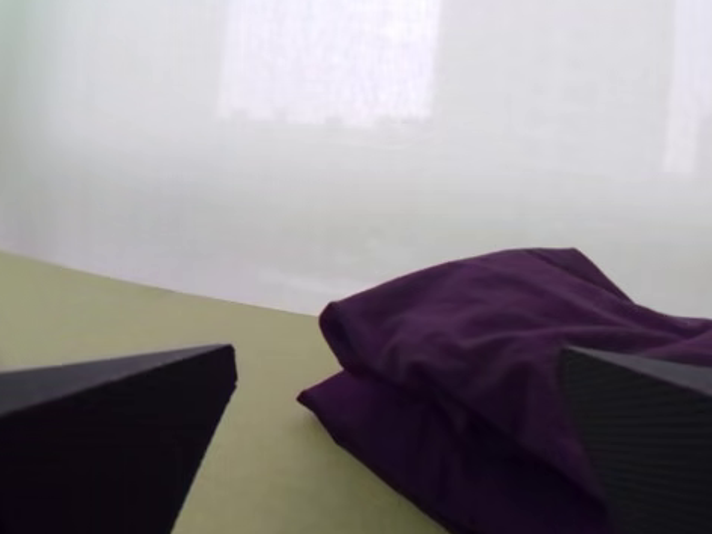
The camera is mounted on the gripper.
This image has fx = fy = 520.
Looking at this photo, what's the depth of the point at <605, 233>? No need to be exact. Don't use digits.
Answer:
Sixty-two centimetres.
At what distance from the camera does the point at <640, 119> appear? No need to be exact. Don't use digits.
Answer:
Fifty-eight centimetres.
Need depth of the point at <198, 192> from the camera. No need to be exact. Don't use digits.
Answer:
Seventy-two centimetres.
quick check: the point at <617, 512> or the point at <507, 15> closer to cam?
Answer:
The point at <617, 512>.
how far away is the point at <555, 406> from the camera in this shot
No need to be exact. Don't use digits.
Answer:
Twenty-one centimetres.
depth of the point at <361, 199>
No need to be exact. Don't use digits.
Answer:
Sixty-seven centimetres.
